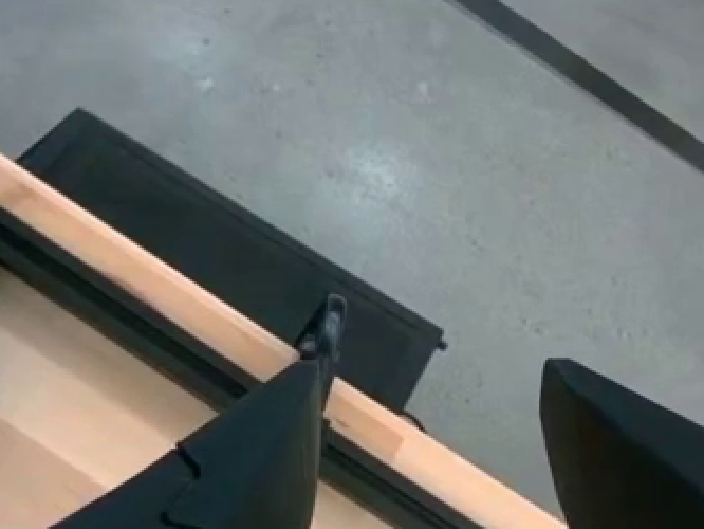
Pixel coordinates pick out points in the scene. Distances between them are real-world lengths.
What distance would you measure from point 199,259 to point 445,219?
2.389 ft

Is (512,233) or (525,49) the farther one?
(525,49)

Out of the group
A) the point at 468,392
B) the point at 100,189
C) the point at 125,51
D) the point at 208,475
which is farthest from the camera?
the point at 125,51

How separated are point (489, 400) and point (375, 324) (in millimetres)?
584

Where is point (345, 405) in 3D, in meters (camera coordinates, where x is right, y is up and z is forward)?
(-0.003, -0.066, 0.323)

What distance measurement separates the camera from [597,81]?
151.3cm

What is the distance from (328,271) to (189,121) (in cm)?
69.9

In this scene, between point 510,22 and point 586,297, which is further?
point 510,22

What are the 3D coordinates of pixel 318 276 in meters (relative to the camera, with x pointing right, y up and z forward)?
(-0.033, -0.012, 0.692)

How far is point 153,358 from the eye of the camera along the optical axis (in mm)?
308

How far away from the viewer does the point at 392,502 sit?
30.2 centimetres

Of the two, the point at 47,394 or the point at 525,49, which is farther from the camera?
the point at 525,49

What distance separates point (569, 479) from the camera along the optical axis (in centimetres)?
9.2

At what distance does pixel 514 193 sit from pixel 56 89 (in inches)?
34.51

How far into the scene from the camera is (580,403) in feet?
0.289

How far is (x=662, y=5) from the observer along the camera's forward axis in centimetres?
163.3

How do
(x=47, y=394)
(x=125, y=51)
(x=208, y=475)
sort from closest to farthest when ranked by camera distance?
(x=208, y=475), (x=47, y=394), (x=125, y=51)

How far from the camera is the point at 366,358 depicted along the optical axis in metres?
0.700

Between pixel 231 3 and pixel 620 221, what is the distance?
90.0 centimetres

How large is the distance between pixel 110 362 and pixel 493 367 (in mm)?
1010

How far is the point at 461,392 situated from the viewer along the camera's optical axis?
1217 millimetres

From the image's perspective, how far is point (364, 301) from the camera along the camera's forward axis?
719 mm

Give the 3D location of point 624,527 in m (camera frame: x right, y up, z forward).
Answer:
(0.031, -0.030, 0.077)
